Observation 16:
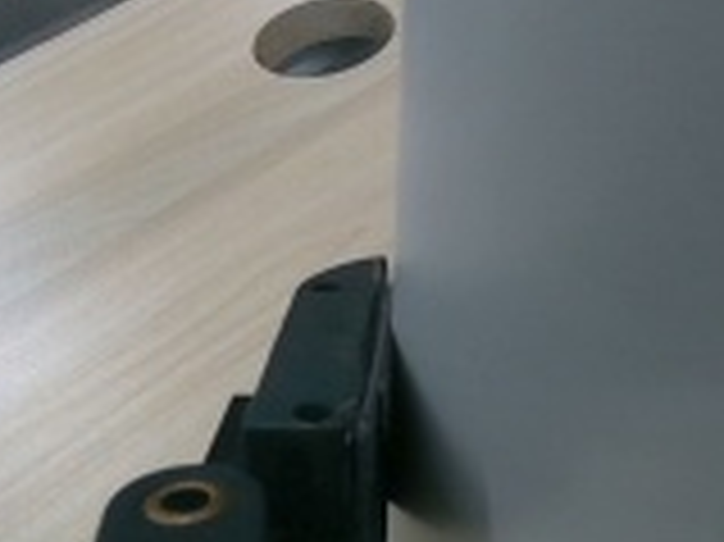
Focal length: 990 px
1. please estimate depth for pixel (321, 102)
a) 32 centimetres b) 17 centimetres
a) 32 centimetres
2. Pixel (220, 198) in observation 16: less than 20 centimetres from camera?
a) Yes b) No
b) No
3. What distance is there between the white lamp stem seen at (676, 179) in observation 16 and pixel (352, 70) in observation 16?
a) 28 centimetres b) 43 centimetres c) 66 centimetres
a) 28 centimetres
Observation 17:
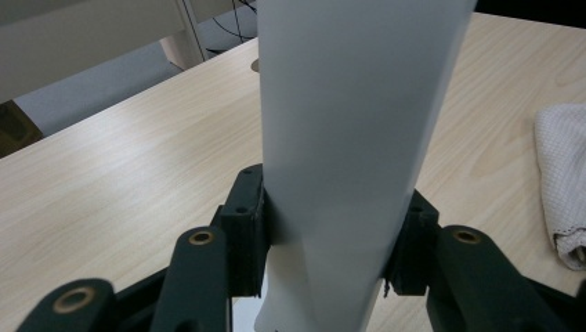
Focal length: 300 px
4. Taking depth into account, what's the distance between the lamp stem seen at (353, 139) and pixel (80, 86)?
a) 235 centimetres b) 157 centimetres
a) 235 centimetres
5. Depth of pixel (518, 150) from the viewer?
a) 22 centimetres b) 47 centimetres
a) 22 centimetres
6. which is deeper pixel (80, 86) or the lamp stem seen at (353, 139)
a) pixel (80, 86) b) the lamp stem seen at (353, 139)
a) pixel (80, 86)
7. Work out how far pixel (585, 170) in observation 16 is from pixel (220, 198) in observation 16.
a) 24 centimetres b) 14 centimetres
a) 24 centimetres
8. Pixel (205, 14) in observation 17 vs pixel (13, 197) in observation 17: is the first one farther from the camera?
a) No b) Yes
b) Yes
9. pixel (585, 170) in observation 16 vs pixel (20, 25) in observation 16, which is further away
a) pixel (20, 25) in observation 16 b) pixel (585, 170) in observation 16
a) pixel (20, 25) in observation 16
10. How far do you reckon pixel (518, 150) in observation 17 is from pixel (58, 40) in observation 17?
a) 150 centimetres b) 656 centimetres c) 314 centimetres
a) 150 centimetres
